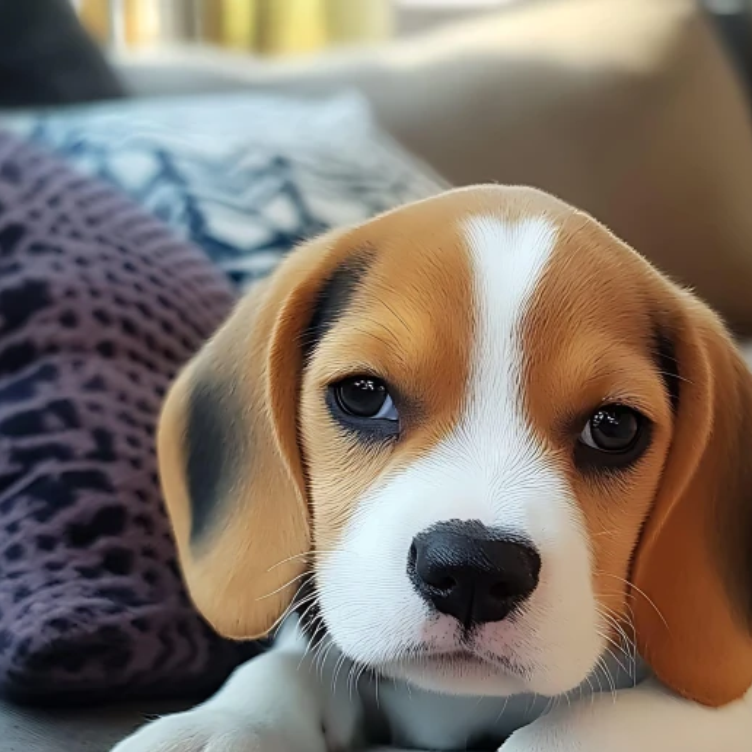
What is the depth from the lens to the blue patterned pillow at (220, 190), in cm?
57.3
